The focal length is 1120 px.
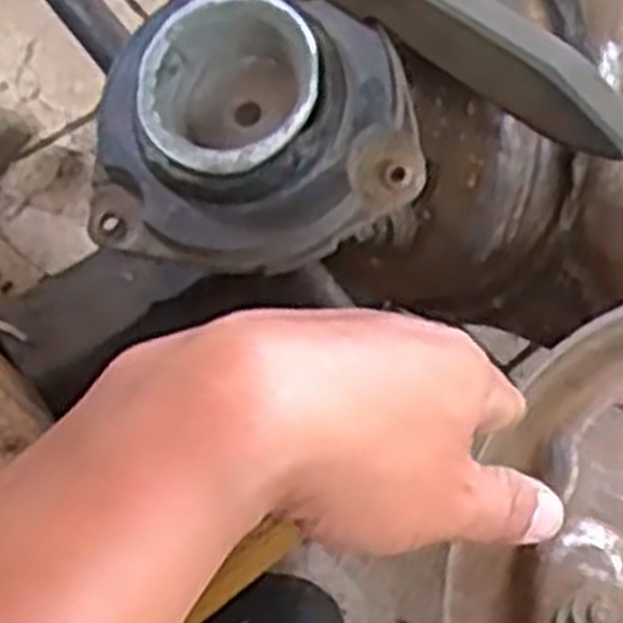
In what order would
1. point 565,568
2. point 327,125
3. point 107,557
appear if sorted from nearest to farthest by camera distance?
point 107,557
point 565,568
point 327,125

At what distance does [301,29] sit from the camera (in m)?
0.43

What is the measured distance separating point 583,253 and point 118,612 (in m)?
0.33

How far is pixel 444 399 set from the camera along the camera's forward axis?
0.960 ft

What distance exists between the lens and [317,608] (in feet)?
2.29

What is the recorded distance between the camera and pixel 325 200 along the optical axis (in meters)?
0.45

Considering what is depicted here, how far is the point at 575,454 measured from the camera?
41.7cm

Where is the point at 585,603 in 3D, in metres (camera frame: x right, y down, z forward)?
(0.092, 0.099, 0.368)

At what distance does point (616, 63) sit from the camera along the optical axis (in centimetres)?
47.5

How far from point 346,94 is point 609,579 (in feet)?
0.69

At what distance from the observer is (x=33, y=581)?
0.23 m

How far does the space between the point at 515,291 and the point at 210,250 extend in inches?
6.64

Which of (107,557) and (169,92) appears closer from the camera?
(107,557)

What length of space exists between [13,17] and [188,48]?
0.58 metres

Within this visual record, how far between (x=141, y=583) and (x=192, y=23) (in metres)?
0.27

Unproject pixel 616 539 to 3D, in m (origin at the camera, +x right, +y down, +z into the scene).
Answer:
(0.111, 0.083, 0.398)

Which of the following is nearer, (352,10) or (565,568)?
(565,568)

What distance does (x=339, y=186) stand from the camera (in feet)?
1.46

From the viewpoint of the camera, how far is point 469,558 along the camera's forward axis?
0.40 m

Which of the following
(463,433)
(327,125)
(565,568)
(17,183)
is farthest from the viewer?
(17,183)

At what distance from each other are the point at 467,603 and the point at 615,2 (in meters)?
0.26

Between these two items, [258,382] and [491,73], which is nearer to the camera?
[258,382]

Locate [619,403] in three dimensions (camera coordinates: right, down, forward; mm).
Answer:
(120, 36, 429)
